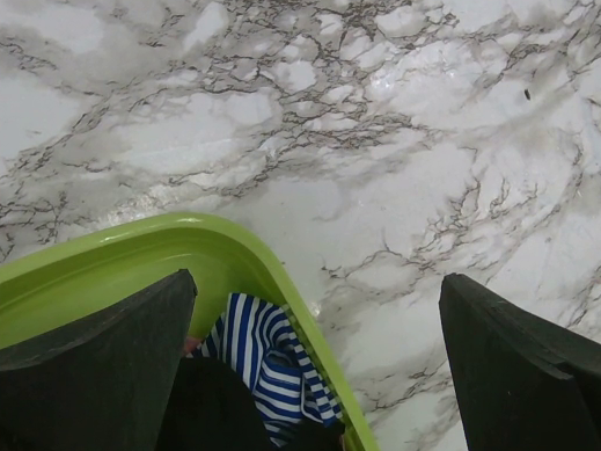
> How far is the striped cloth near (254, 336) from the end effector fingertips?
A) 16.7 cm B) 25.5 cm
A
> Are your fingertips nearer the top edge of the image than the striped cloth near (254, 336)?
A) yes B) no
A
